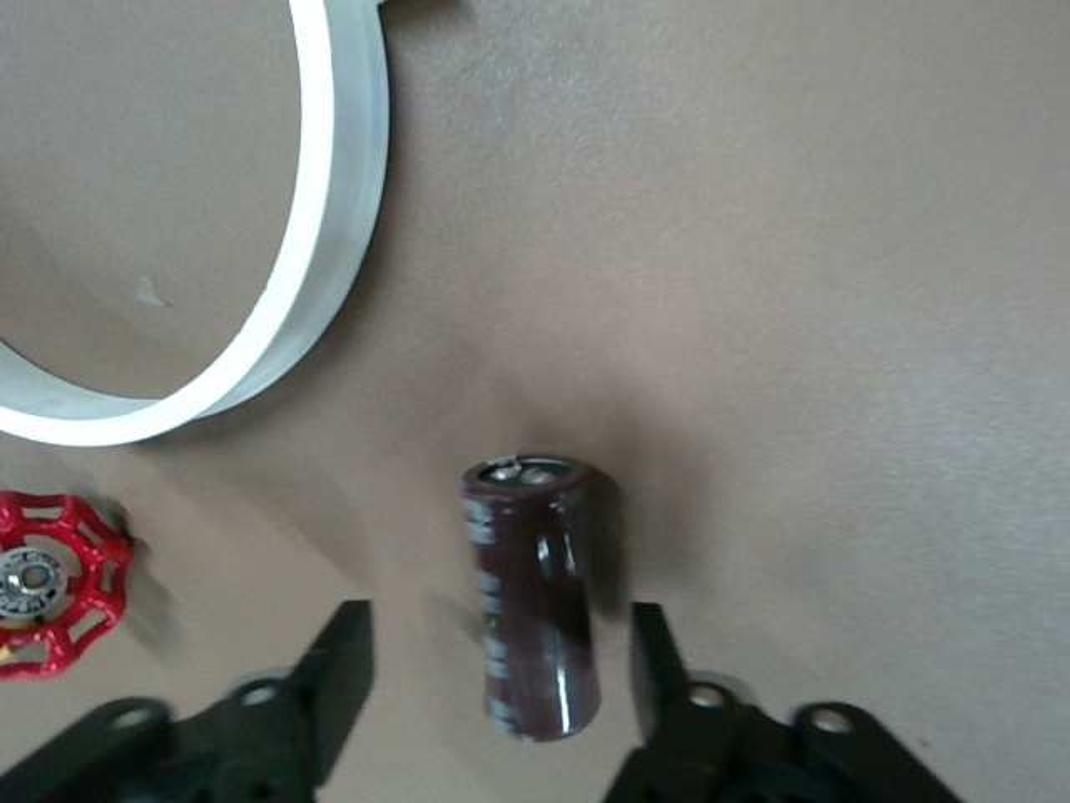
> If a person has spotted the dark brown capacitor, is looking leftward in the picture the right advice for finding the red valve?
Yes.
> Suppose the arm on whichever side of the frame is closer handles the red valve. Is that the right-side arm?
No.
